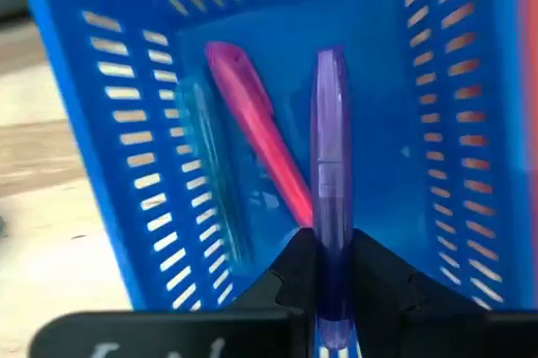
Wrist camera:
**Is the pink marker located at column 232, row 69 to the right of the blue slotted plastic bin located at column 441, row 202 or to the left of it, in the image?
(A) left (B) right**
A

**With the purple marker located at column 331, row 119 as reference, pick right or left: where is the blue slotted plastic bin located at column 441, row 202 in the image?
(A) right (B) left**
A

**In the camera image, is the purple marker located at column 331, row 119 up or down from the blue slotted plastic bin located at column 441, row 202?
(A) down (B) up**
B

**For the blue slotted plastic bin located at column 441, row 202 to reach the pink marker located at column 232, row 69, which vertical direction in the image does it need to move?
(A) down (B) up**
B

